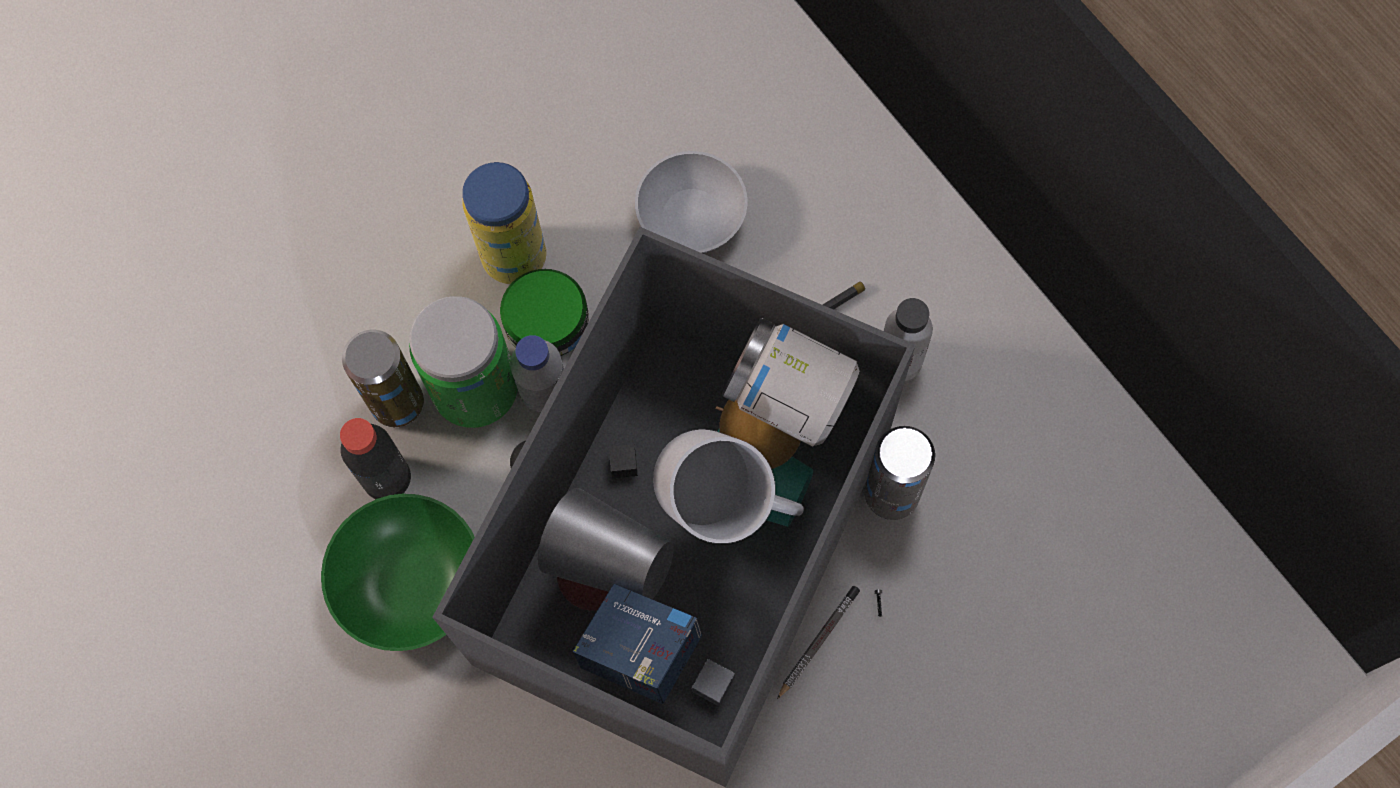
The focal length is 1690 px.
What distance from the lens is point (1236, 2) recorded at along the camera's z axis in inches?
112.86

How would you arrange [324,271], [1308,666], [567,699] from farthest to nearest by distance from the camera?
[324,271] → [1308,666] → [567,699]

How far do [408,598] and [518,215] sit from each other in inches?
14.68

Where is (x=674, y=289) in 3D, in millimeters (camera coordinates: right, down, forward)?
(-23, -96, 1551)

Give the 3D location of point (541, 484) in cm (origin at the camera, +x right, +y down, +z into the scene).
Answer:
(-14.1, 8.0, 149.9)

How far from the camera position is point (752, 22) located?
70.18 inches

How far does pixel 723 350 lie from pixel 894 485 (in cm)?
24.4

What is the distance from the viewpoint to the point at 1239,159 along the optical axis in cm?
277.0

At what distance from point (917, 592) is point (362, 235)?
0.660 meters

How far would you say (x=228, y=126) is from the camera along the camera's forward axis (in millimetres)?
1752

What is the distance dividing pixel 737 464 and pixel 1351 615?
713 millimetres

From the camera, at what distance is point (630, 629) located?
142.3 centimetres

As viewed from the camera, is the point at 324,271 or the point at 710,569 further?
the point at 324,271

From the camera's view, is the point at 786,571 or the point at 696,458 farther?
the point at 786,571

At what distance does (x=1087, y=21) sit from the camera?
152.7 centimetres

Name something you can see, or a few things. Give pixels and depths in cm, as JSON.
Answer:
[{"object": "can", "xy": [899, 472], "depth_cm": 147.9}]

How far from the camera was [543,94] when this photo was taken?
1.759 metres

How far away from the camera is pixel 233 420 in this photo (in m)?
1.646
